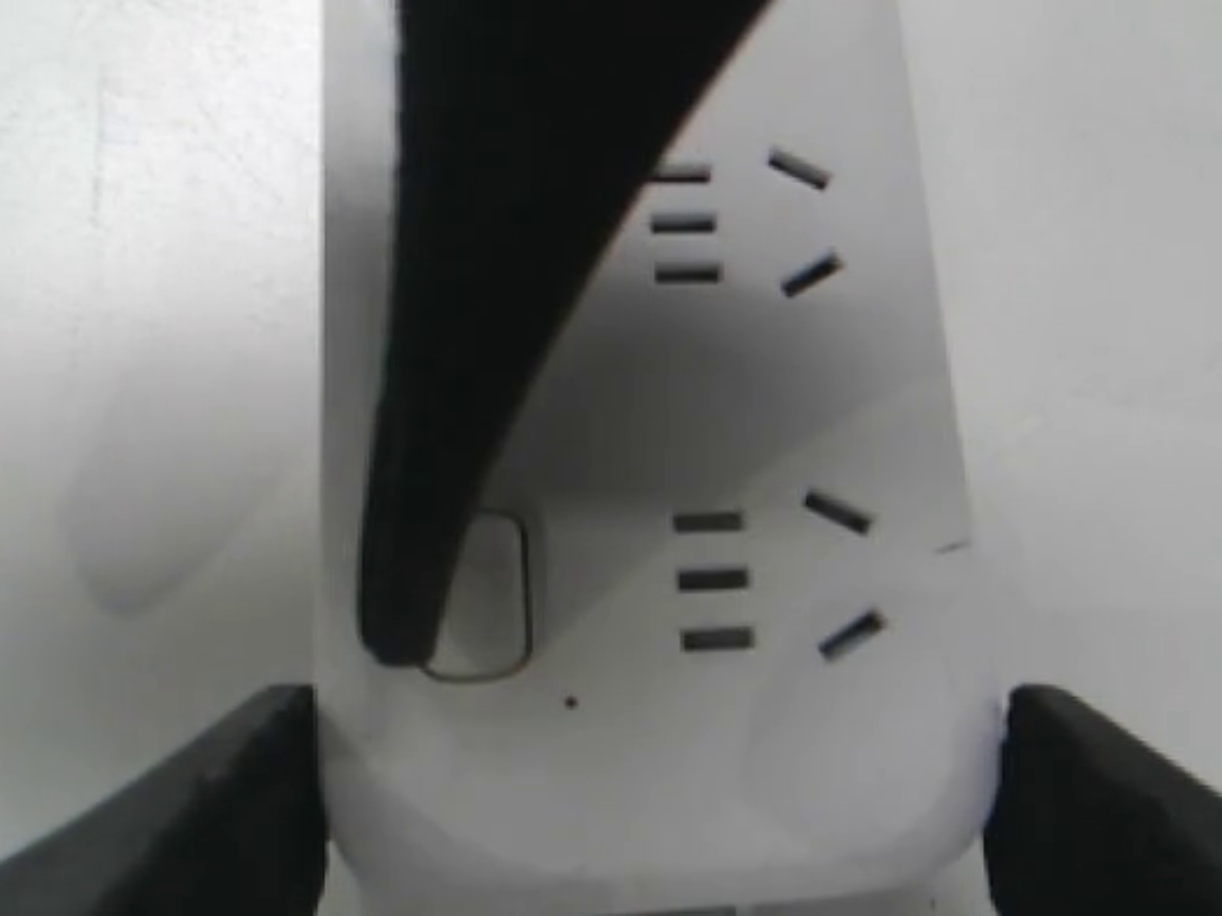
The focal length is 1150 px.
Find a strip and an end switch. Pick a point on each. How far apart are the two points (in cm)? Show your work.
Strip: at (685, 774), depth ≈ 11.5 cm
End switch: at (494, 597), depth ≈ 11.9 cm
Offset across the image ≈ 2.6 cm
Depth offset = 11.9 − 11.5 = 0.4 cm
Total distance = √(offset across the image² + depth offset²) = √(2.6² + 0.4²) = 2.6 cm
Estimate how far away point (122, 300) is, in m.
0.158
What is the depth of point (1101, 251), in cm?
17.5
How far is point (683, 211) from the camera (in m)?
0.134
